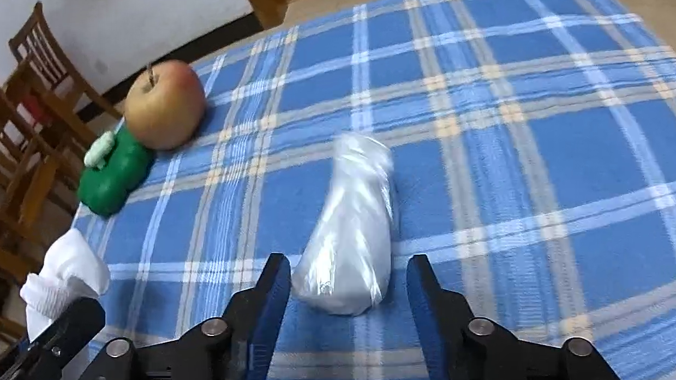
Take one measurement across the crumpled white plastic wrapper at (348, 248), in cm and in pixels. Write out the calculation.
True span ≈ 7.7 cm
Endpoints: (328, 313), (383, 144)
Span in the image = √((383 - 328)² + (313 - 144)²) = 178 px
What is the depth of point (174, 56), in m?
1.688
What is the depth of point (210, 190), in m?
0.207
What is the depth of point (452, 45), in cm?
21.5
